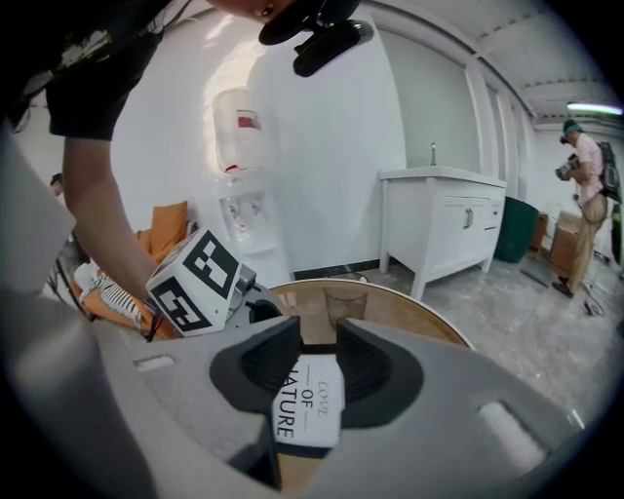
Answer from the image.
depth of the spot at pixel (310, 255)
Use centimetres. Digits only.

116.0

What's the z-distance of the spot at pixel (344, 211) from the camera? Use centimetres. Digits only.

104.4

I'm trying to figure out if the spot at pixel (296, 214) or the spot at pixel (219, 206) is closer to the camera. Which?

spot at pixel (219, 206)

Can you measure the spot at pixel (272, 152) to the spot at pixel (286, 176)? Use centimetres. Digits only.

17.9

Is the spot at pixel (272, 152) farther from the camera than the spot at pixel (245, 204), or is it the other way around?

spot at pixel (272, 152)

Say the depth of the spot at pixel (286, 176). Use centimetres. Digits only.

91.7

